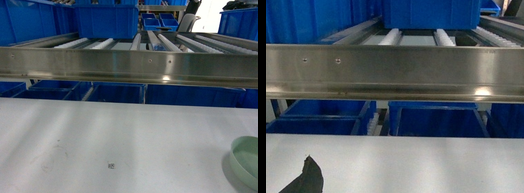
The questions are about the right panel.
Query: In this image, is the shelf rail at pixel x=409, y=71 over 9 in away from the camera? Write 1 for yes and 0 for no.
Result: 1
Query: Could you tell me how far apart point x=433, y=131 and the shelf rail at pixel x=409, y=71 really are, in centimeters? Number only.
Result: 77.9
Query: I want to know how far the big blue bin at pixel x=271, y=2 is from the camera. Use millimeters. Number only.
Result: 476
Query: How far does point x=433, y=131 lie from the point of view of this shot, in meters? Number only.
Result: 1.227
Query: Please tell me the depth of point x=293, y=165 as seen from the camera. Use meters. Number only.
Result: 0.494
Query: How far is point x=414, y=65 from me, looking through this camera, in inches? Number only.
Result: 19.0
